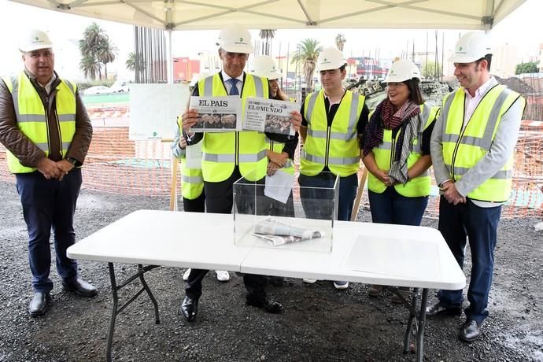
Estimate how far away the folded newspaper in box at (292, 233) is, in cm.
231.2
